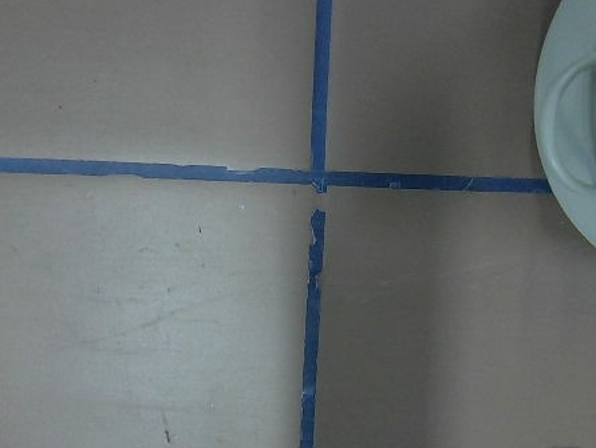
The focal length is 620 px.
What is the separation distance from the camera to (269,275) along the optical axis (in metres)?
0.43

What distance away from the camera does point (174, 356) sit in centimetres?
44.4

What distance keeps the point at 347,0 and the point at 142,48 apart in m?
0.14

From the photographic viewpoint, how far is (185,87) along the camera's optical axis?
0.41 m

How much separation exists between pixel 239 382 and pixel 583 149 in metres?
0.28

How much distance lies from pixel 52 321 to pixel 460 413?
0.30 metres

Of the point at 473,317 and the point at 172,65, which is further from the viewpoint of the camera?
the point at 473,317

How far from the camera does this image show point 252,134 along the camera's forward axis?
0.42m

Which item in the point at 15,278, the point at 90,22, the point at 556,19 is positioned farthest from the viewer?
the point at 15,278

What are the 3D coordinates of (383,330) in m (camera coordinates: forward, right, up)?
(0.443, 0.061, -0.076)

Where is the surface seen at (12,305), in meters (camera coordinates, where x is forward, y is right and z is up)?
(0.437, -0.201, -0.057)

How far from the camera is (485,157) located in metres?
0.42

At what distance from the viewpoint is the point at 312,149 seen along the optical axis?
0.42 meters

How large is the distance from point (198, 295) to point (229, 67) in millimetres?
157

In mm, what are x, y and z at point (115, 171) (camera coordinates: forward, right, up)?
(423, -123, 36)

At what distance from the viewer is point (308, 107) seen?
16.45 inches

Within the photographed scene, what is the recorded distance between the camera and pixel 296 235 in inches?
16.97

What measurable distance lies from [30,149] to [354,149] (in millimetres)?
218

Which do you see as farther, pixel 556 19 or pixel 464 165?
pixel 464 165

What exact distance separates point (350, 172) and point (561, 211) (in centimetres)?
15.0

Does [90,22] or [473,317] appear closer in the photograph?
[90,22]

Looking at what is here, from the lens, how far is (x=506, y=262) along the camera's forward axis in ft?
1.43

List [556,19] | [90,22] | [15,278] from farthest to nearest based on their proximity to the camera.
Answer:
1. [15,278]
2. [90,22]
3. [556,19]
